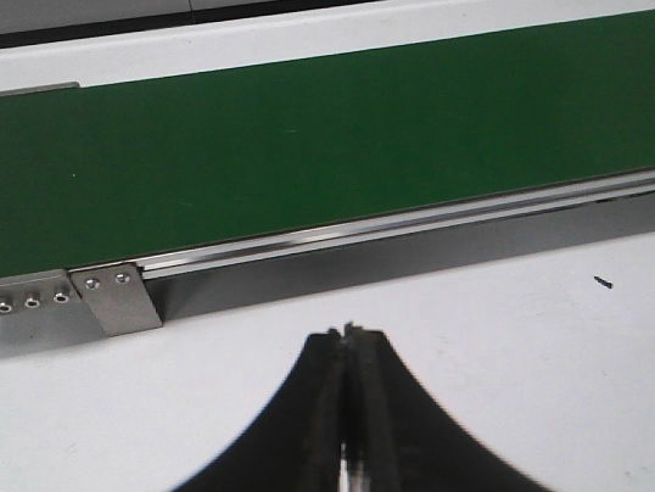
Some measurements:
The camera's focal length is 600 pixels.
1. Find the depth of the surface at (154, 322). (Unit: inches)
14.6 in
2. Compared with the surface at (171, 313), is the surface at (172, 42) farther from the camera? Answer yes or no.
yes
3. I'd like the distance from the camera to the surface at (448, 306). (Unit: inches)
15.1 in
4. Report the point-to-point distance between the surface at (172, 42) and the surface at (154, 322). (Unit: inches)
11.6 in
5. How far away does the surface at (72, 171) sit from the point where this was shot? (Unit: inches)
14.3 in
